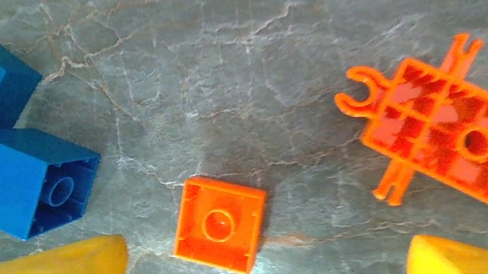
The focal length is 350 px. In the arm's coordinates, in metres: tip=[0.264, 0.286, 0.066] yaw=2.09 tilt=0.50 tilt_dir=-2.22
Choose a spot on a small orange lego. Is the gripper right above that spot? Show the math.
Small orange lego: at (221, 212)
Spot straight below the gripper: (294, 206)
Offset right in the picture ≈ -0.027 m
Offset up in the picture ≈ -0.001 m
Picture right, in the arm's axes = (cos(yaw), sin(yaw)) = (cos(2.09), sin(2.09)) = (-0.496, 0.868)
Picture up, in the arm's axes = (-sin(yaw), cos(yaw)) = (-0.868, -0.496)
Move = offset right * picture right + offset up * picture up = -0.027 * (-0.496, 0.868) + (-0.001) * (-0.868, -0.496) = (0.014, -0.023) m
Target = tip + move = (0.264, 0.286) + (0.014, -0.023) = (0.278, 0.263) m
Length of the move = sqrt(0.014^2 + (-0.023)^2) = 0.027 m
Lined up (within 0.02 m)? 0.027 >= 0.02, so no
